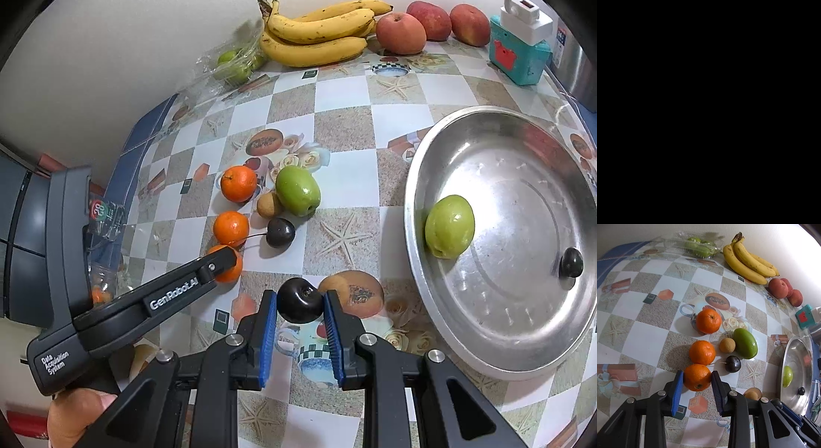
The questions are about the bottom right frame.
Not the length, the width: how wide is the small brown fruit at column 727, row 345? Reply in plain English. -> roughly 2.6 centimetres
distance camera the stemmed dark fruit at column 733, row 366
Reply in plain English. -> Estimated at 14.8 centimetres.
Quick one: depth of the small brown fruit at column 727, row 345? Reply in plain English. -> That's 15.3 centimetres.
